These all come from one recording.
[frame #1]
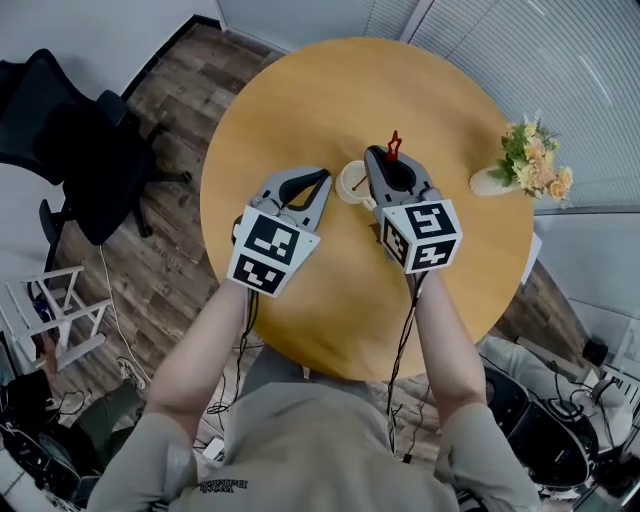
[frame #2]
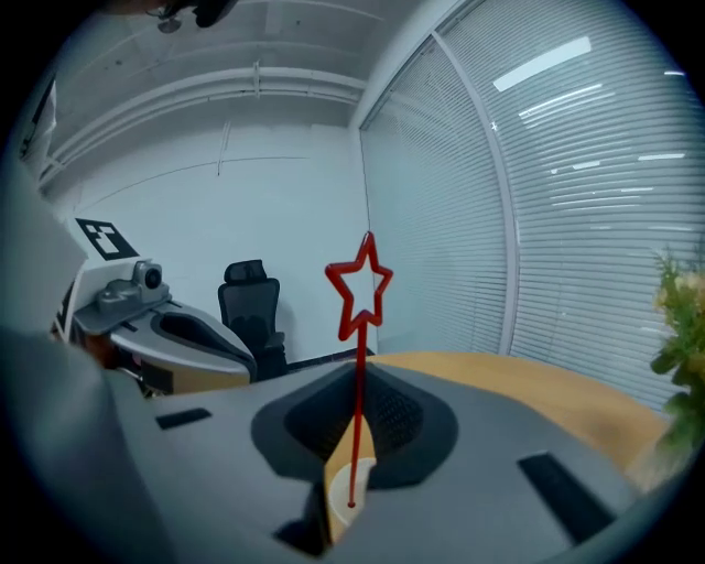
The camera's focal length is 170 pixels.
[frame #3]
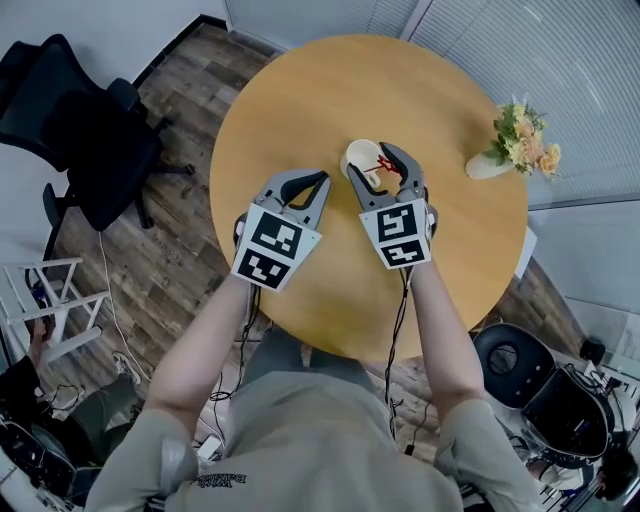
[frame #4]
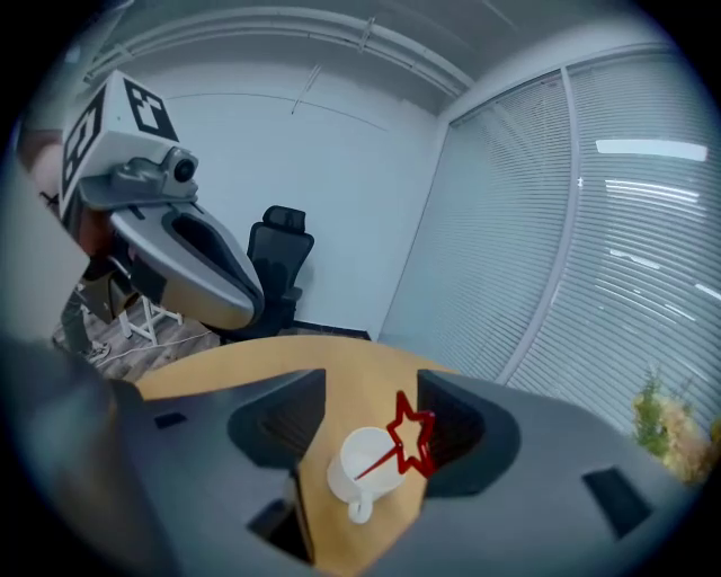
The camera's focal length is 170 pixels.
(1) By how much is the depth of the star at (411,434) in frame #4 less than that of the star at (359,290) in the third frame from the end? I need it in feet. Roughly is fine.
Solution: 4 feet
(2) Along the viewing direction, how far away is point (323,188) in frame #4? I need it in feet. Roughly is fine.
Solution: 4 feet
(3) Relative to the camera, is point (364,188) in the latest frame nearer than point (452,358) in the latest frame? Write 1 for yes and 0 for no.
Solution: 0
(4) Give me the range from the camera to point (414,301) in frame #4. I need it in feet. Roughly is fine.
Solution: 4 feet
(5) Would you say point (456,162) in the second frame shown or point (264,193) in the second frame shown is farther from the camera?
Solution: point (264,193) in the second frame shown
